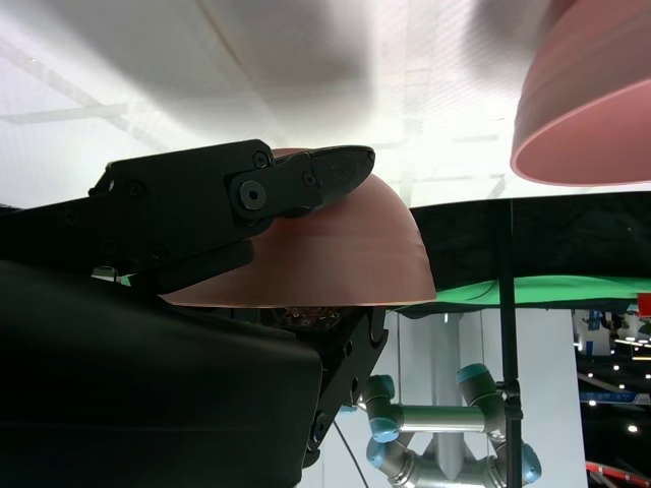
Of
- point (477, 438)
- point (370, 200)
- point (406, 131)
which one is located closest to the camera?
point (370, 200)

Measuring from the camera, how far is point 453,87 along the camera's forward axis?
21.2cm

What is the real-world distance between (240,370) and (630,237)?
0.813 metres

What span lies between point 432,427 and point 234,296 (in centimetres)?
127.3

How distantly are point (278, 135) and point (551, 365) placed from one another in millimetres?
1840

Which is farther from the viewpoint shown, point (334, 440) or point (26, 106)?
point (334, 440)

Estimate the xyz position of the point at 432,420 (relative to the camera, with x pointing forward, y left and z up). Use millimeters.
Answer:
(1218, -319, -530)

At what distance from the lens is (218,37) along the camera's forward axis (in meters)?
0.165

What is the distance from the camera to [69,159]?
29.3 centimetres

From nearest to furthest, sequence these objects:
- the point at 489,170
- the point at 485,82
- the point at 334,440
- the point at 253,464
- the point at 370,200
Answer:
the point at 253,464, the point at 370,200, the point at 485,82, the point at 489,170, the point at 334,440

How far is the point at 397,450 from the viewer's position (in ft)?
5.462

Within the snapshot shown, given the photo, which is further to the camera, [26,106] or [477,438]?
[477,438]

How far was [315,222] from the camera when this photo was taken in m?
0.128

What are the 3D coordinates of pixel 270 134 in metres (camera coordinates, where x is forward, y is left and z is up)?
(0.264, 0.038, 0.074)

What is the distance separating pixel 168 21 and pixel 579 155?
0.194 meters

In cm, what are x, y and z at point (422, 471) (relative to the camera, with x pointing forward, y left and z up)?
(159.9, -38.0, -90.3)

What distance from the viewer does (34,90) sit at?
7.83 inches

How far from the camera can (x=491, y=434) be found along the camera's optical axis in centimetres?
140.2

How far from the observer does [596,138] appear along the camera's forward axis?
19.2 centimetres

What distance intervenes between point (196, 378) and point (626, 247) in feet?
2.694

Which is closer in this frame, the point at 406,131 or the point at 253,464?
the point at 253,464

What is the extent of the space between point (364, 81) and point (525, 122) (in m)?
0.084

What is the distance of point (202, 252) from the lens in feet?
0.282
